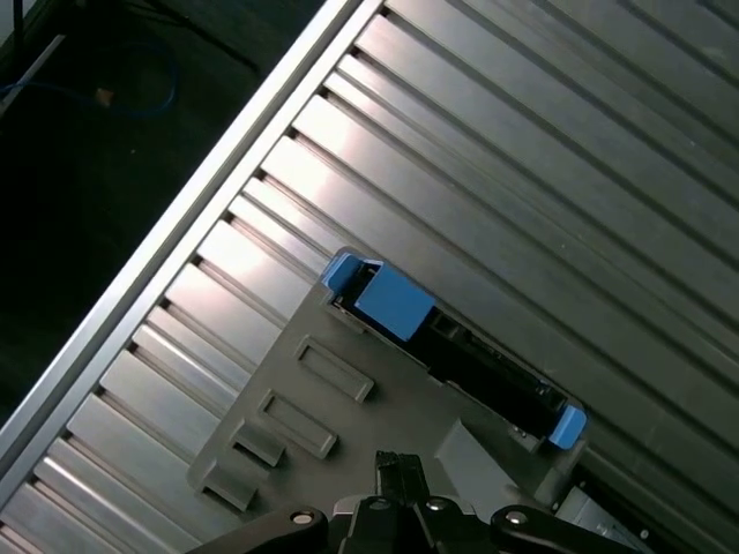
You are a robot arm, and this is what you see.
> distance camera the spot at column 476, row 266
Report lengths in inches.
About 13.5 inches
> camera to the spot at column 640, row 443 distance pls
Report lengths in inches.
About 13.3 inches
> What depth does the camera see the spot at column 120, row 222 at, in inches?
About 45.6 inches
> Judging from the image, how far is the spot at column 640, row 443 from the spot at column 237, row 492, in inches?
About 11.6 inches
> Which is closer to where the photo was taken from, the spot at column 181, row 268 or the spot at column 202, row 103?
The spot at column 181, row 268
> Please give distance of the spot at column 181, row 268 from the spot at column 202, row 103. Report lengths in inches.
About 39.4 inches
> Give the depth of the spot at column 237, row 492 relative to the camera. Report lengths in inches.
About 12.3 inches
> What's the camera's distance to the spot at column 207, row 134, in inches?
About 46.2 inches
